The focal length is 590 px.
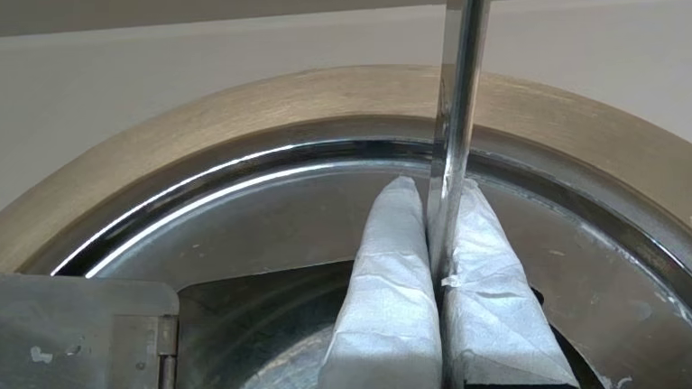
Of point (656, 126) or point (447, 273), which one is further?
point (656, 126)

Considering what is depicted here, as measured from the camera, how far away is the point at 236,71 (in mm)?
238

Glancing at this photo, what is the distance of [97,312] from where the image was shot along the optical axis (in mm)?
163

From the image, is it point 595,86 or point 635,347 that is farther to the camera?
point 595,86

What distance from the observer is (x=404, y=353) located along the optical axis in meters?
0.081

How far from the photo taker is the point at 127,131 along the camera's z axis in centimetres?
22.2

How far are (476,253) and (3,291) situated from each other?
13.0 cm

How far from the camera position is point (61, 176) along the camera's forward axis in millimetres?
212

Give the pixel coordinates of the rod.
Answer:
(470,34)

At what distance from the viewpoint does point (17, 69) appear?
255 millimetres

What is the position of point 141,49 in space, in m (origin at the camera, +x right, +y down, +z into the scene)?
(-0.085, -0.060, 0.251)

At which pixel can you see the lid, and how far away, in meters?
[654,323], 0.161 meters

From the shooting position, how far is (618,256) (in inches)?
6.94

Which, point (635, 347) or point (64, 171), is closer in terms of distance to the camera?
point (635, 347)

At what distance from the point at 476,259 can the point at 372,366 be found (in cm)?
3.1

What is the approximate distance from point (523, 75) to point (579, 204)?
65 millimetres

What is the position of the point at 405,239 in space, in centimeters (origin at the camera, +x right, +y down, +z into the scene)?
(1.1, 0.8, 10.6)

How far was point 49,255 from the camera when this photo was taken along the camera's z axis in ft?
0.620

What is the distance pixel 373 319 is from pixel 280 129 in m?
0.133
